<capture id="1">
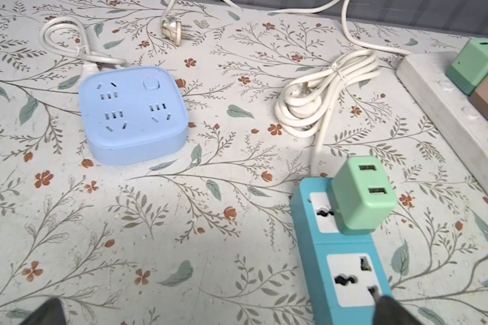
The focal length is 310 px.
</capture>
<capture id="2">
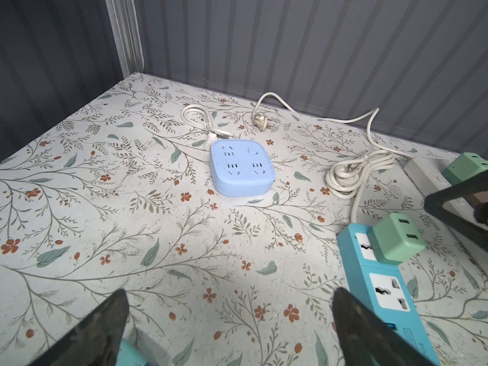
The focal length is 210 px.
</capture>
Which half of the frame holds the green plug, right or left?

right

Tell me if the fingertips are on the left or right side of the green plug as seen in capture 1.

left

